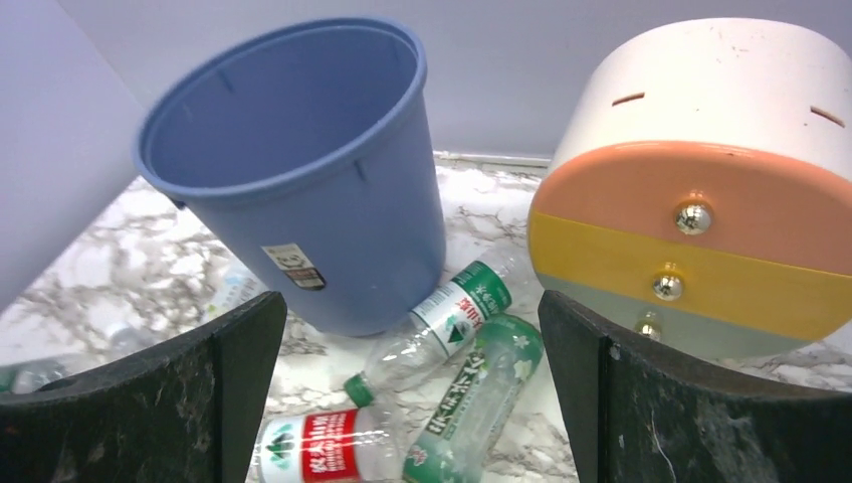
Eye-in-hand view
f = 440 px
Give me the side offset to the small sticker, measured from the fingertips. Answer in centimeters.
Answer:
left 10.3 cm
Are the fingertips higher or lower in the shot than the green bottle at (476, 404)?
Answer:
higher
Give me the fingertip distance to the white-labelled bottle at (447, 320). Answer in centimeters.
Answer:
29.2 cm
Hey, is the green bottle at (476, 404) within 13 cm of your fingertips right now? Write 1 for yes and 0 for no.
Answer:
0
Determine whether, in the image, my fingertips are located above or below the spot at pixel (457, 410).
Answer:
above
